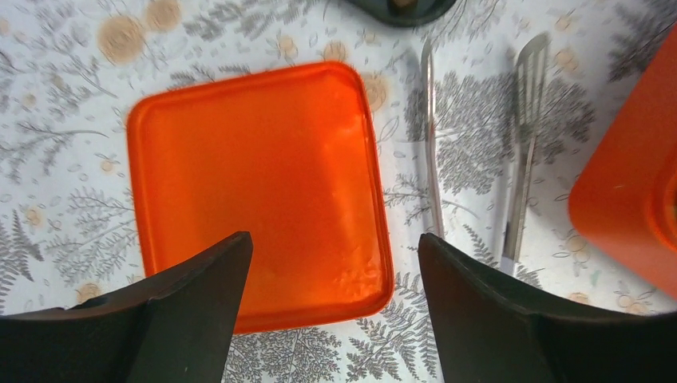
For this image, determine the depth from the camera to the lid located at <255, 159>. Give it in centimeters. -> around 26.0 centimeters
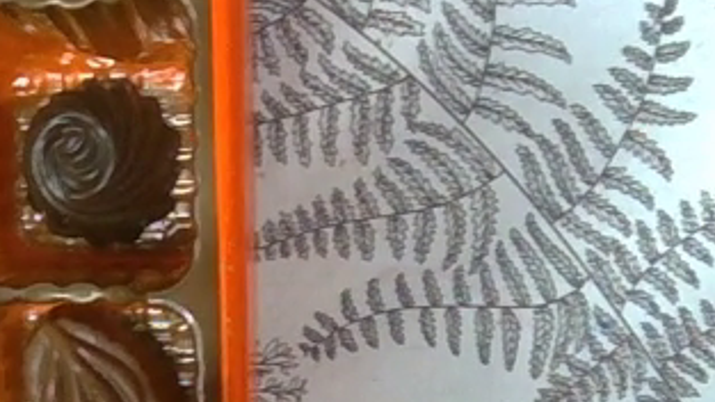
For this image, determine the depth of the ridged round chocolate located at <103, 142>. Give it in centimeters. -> around 16.6 centimeters
